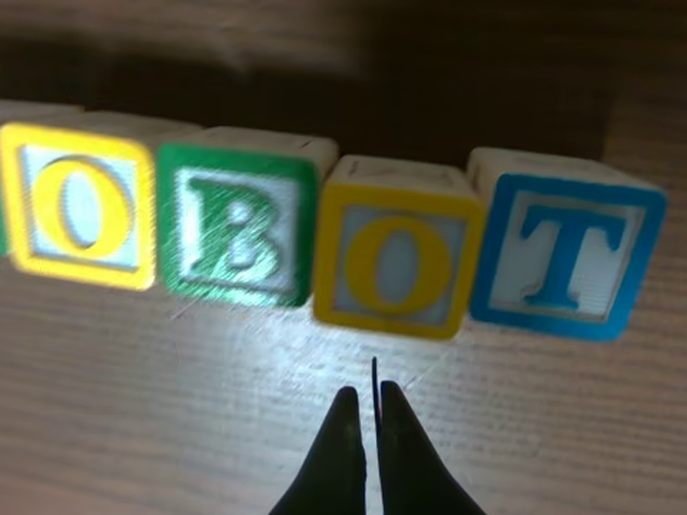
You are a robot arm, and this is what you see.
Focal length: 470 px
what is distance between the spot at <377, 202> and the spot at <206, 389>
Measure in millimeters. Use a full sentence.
From the spot at <377, 202> to the spot at <206, 389> it is 88 mm.
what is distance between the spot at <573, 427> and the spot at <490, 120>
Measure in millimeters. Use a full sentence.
From the spot at <573, 427> to the spot at <490, 120> it is 88 mm.
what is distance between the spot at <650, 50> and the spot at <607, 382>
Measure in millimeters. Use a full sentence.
From the spot at <650, 50> to the spot at <607, 382> it is 83 mm.
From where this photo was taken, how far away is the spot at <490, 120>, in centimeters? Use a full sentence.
From where the picture was taken, the spot at <490, 120> is about 10.4 cm away.
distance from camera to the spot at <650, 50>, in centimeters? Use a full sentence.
From where the picture was taken, the spot at <650, 50> is about 9.6 cm away.
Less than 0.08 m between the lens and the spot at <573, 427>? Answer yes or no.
no
